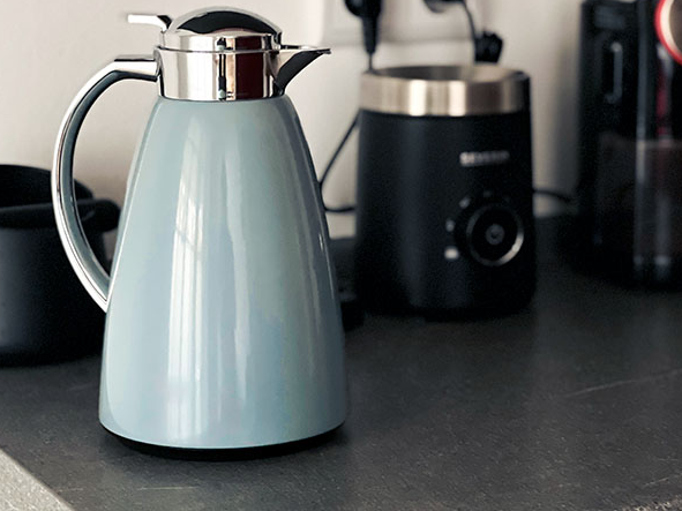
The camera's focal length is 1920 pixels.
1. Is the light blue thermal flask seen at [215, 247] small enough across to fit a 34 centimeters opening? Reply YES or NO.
YES
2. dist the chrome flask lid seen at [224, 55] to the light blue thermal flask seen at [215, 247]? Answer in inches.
Approx. 4.6 inches
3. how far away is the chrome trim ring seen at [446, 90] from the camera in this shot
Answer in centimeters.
Approx. 145.2 centimeters
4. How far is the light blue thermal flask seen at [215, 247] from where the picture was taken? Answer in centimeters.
Approx. 118.1 centimeters
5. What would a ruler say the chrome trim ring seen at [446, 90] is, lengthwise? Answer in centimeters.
Approx. 12.9 centimeters
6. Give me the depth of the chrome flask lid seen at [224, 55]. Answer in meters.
Approx. 1.183 meters
